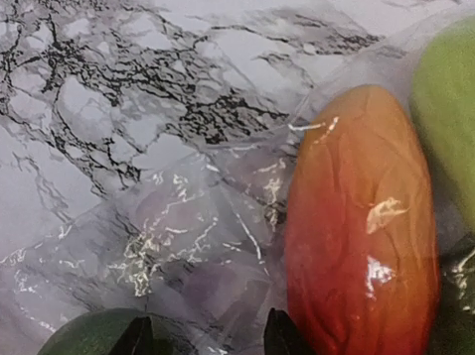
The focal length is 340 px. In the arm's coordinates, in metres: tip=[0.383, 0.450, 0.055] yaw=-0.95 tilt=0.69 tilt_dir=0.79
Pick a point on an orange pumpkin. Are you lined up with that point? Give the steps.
Orange pumpkin: pixel (362, 255)
Going straight down, the gripper lands at: (219, 303)
Error right in the image ≈ 0.041 m
Error up in the image ≈ 0.023 m
Image right, in the arm's axes = (cos(yaw), sin(yaw)) = (cos(-0.95), sin(-0.95)) = (0.582, -0.813)
Image up, in the arm's axes = (-sin(yaw), cos(yaw)) = (0.813, 0.582)
Move = error right * image right + error up * image up = 0.041 * (0.582, -0.813) + 0.023 * (0.813, 0.582) = (0.043, -0.020) m
New position = tip + move = (0.383, 0.450) + (0.043, -0.020) = (0.426, 0.430) m
Length of the move = sqrt(0.043^2 + (-0.020)^2) = 0.047 m
Lined up (within 0.02 m)? 0.047 >= 0.02, so no
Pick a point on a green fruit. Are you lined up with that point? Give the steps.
Green fruit: pixel (468, 105)
Going straight down, the gripper lands at: (219, 303)
Error right in the image ≈ 0.076 m
Error up in the image ≈ 0.060 m
Image right, in the arm's axes = (cos(yaw), sin(yaw)) = (cos(-0.95), sin(-0.95)) = (0.582, -0.813)
Image up, in the arm's axes = (-sin(yaw), cos(yaw)) = (0.813, 0.582)
Move = error right * image right + error up * image up = 0.076 * (0.582, -0.813) + 0.060 * (0.813, 0.582) = (0.093, -0.027) m
New position = tip + move = (0.383, 0.450) + (0.093, -0.027) = (0.476, 0.423) m
Length of the move = sqrt(0.093^2 + (-0.027)^2) = 0.097 m
Lined up (within 0.02 m)? 0.097 >= 0.02, so no
